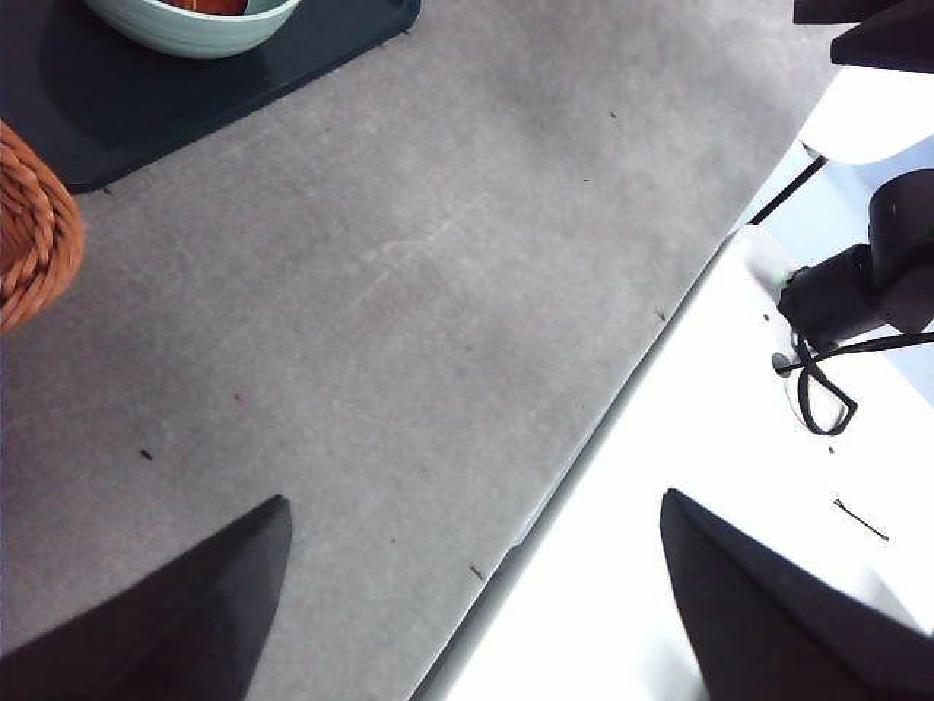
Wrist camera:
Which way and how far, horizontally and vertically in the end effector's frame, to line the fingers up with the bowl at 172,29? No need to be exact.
left by 5 inches; up by 4 inches
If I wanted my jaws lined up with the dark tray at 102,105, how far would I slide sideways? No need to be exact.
left by 7 inches
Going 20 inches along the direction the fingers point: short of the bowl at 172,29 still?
nope
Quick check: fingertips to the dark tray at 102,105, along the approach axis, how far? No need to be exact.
9 inches
